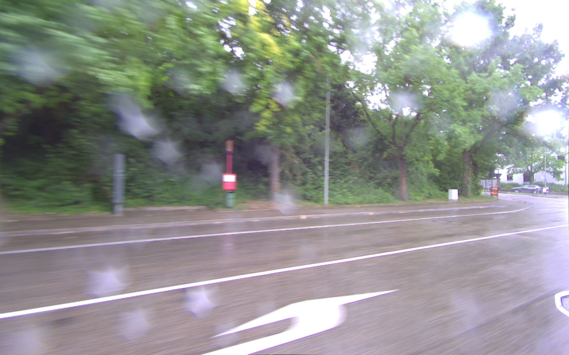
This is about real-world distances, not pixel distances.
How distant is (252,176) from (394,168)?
13.1 metres

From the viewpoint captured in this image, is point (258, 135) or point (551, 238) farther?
point (258, 135)

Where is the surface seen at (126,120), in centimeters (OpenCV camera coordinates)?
(-836, -298, 1525)

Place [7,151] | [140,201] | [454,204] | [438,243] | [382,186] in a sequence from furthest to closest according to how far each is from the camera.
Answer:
[382,186], [454,204], [7,151], [140,201], [438,243]

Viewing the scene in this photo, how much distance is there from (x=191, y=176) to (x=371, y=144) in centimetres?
1581

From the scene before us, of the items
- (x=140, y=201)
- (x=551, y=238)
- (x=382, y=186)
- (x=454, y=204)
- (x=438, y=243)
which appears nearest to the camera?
(x=438, y=243)

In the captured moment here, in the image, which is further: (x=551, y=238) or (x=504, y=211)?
(x=504, y=211)

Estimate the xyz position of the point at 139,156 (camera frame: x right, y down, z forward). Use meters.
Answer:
(-7.63, -1.16, 15.14)

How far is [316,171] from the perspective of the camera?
70.7 feet

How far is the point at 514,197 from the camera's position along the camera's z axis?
96.9ft

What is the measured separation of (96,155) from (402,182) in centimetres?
1928

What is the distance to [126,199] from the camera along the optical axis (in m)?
13.3

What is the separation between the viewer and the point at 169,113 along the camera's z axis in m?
18.8

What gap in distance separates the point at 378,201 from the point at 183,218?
1364 cm

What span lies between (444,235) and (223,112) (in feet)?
48.1

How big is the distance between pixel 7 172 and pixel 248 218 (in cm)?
1043

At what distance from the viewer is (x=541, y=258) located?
578 cm

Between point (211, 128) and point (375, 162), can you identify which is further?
point (375, 162)

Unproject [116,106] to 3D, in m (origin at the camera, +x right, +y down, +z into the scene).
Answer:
(-8.45, -3.52, 14.52)

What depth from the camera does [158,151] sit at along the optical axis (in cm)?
1600

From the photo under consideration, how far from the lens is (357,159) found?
2613 cm

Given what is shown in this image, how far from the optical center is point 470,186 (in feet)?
113

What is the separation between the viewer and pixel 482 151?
1112 inches
